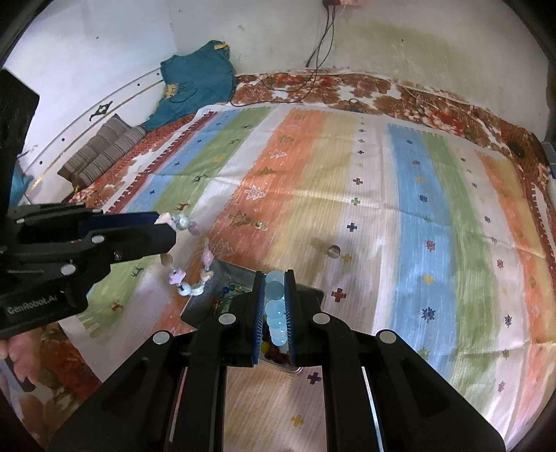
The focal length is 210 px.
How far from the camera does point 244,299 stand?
93 mm

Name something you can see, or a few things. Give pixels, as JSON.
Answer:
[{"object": "pale pink-and-white bead bracelet", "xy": [189, 282]}, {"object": "blue disc bracelet", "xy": [276, 309]}]

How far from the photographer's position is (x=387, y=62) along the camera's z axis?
616 mm

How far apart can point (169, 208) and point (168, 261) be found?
344 mm

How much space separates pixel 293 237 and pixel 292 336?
0.27 meters

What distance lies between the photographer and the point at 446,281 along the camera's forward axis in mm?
247

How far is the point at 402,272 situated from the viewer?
0.887 feet

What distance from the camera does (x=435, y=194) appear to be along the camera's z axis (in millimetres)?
352

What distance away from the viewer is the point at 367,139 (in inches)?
19.25

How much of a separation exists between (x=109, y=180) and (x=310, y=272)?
68.8 centimetres

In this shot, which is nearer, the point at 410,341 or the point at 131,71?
the point at 410,341

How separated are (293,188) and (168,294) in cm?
29.1

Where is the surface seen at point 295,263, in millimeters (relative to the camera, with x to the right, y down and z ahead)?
(25, 52, 308)

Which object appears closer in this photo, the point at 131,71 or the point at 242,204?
the point at 242,204

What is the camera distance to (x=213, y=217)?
38.0 centimetres

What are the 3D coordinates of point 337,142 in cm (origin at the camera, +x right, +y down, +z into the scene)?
(15.0, -21.4, 48.9)

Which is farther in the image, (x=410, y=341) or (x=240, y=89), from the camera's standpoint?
(x=240, y=89)

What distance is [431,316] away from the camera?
22.1cm
